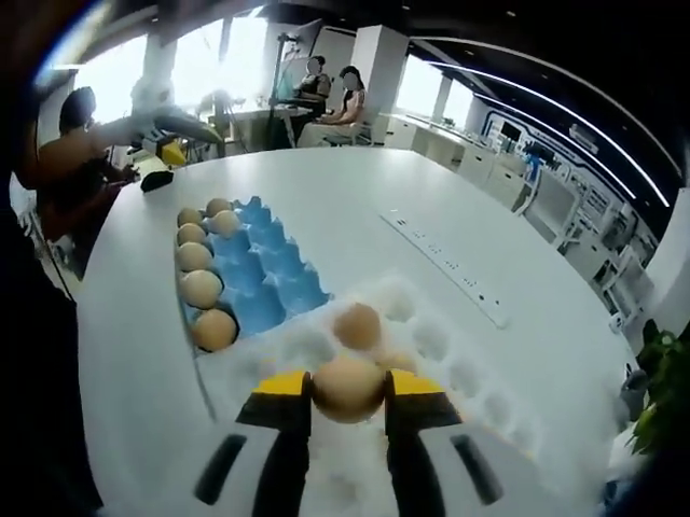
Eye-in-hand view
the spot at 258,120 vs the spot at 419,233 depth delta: 55.5 inches.
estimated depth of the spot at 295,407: 2.7 inches.
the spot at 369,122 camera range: 76.1 inches.
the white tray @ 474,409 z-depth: 5.9 inches.
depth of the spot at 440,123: 193.5 inches.
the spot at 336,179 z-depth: 20.4 inches.
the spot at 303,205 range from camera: 15.8 inches.
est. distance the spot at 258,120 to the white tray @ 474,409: 99.3 inches.
